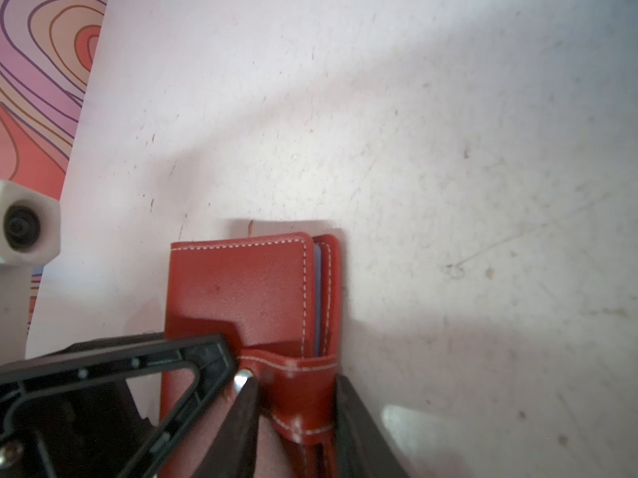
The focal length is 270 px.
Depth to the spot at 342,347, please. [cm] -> 10.2cm
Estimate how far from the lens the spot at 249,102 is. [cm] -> 15.5cm
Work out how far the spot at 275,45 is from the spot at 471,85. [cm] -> 11.0cm
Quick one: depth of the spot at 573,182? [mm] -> 76mm
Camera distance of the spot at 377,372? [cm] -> 9.4cm
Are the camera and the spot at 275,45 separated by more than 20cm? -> nope
